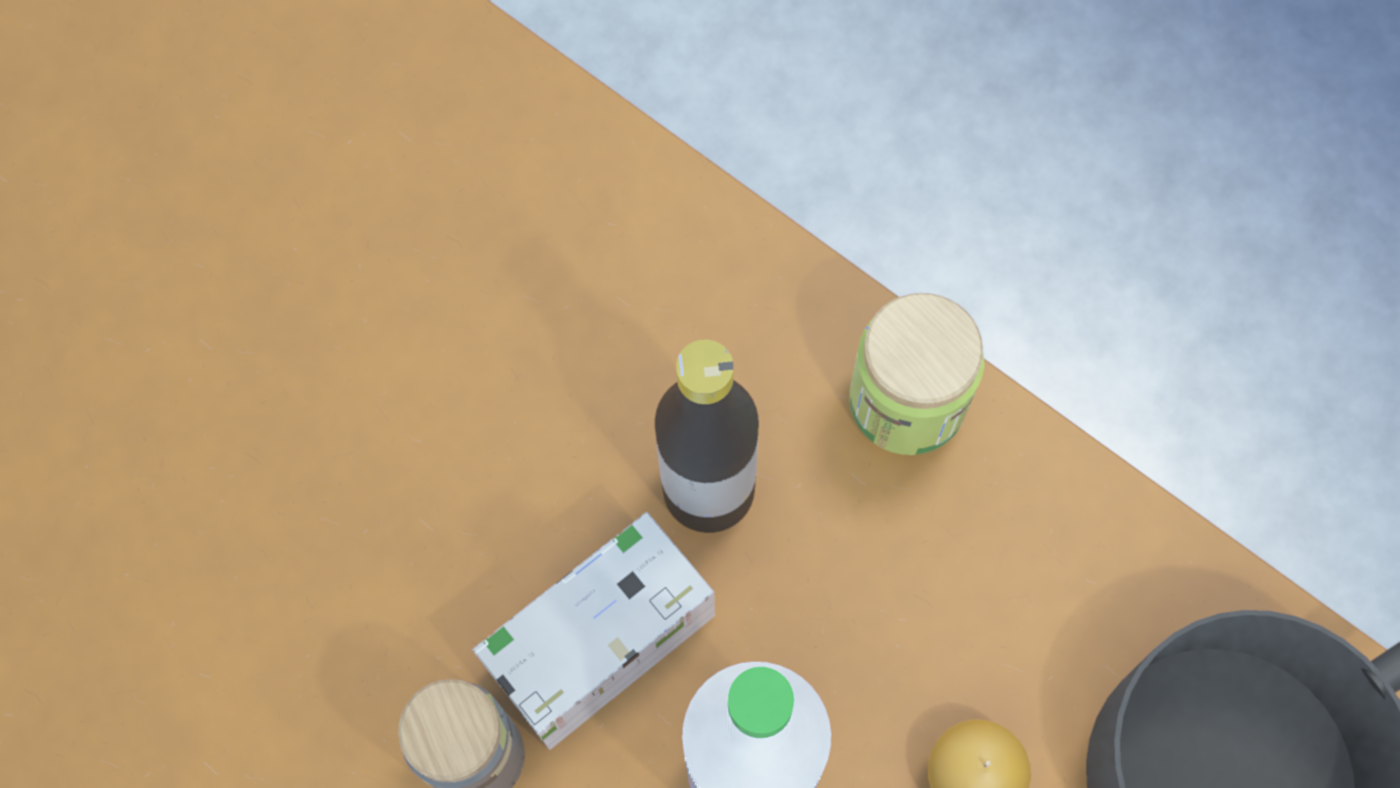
So how far away from us is the bottle near (756, 730) in this picture? Roughly is fine. Answer in a sentence.
Answer:
The camera is 77 centimeters from the bottle near (756, 730).
When you look at this picture and think about how far things are from the camera, which would you say is nearer, the spot at (1079, 621) or the spot at (1365, 623)? Tell me briefly.
Answer:
Should be the spot at (1079, 621).
Tell me the distance from the camera to the spot at (1276, 298). Roughly is fine. Answer in a sentence.
Answer:
It's roughly 210 centimeters from the lens.
Give me the range from the camera to the box near (597, 630). Roughly is fine. Tell me briefly.
Answer:
Approximately 102 centimeters.
